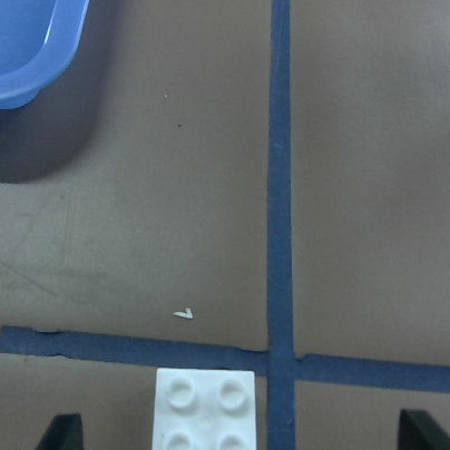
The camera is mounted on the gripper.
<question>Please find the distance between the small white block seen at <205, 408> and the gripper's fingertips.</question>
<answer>0.4 in</answer>
